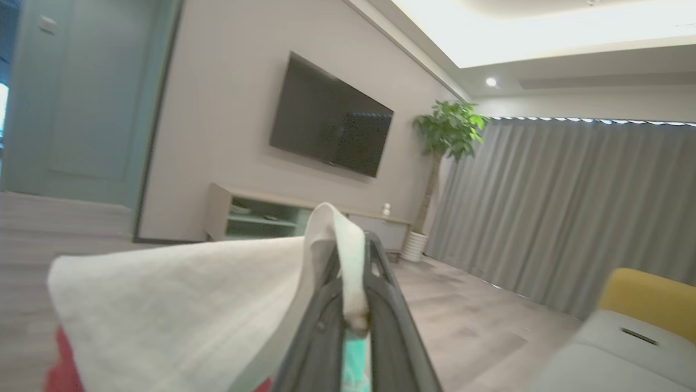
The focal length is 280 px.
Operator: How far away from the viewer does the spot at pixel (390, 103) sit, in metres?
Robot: 3.02 m
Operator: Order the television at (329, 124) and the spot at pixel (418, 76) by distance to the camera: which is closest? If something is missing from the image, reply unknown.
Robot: The television at (329, 124)
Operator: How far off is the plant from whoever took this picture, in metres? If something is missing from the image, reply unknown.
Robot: 3.26 m
